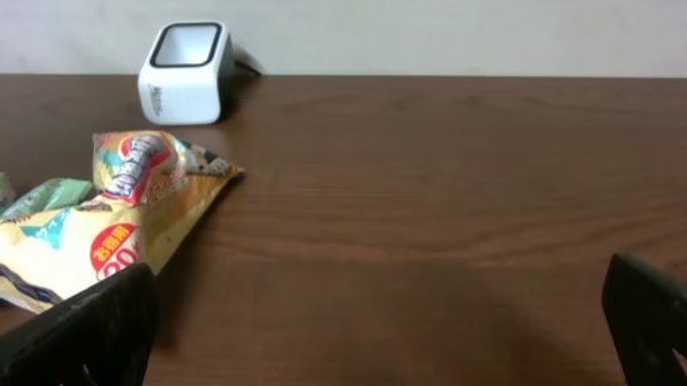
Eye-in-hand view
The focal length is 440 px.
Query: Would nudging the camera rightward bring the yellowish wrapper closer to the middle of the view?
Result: no
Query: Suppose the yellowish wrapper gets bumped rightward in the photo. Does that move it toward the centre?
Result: yes
